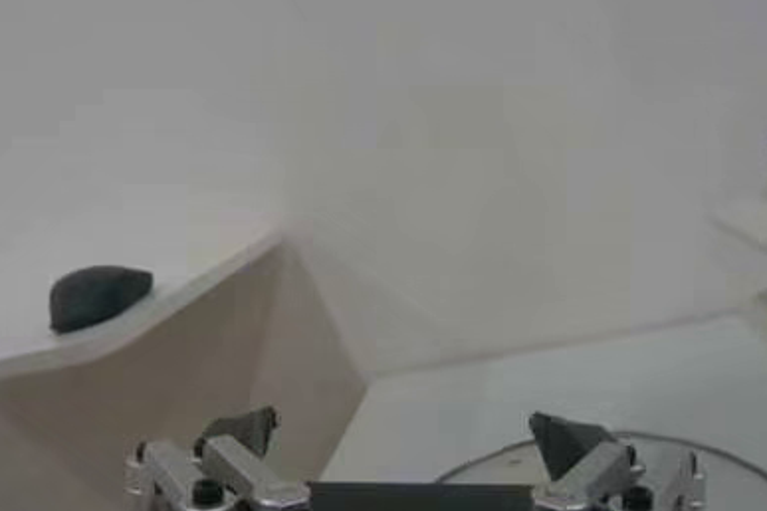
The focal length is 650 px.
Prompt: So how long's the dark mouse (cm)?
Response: 8.5 cm

